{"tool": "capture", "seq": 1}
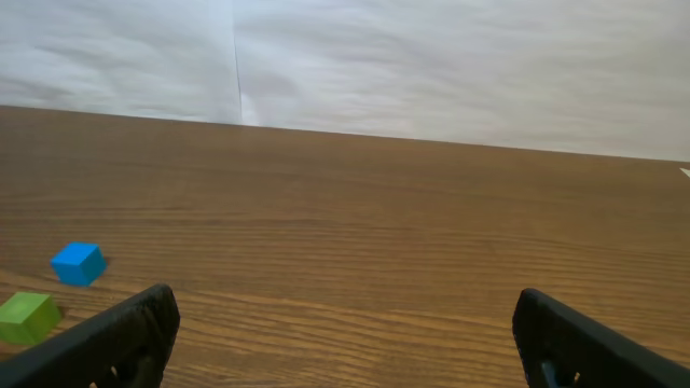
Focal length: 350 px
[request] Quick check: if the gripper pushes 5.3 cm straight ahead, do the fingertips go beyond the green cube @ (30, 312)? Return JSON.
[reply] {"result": false}
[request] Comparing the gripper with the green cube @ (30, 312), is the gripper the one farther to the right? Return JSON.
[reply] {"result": true}
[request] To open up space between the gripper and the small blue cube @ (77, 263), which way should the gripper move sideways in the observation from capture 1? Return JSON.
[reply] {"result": "right"}
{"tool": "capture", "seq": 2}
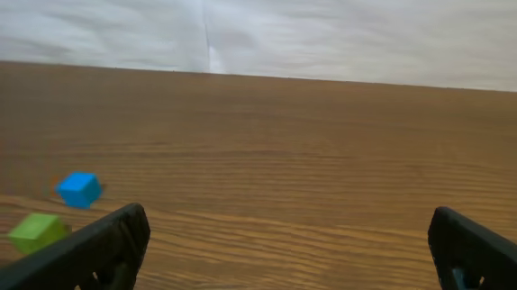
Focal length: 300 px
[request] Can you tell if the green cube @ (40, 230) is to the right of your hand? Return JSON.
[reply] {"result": false}
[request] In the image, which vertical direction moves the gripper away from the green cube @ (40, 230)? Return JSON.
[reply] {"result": "up"}
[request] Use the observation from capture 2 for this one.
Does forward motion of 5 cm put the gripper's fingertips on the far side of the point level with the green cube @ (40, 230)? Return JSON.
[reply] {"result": false}
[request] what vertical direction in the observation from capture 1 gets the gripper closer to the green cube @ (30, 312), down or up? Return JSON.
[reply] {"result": "down"}
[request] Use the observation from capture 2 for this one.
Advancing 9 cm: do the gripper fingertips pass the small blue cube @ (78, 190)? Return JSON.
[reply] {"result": false}
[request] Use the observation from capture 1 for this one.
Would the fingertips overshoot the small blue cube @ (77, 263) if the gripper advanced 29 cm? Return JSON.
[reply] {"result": true}
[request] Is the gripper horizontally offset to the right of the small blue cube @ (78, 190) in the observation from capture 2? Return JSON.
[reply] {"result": true}
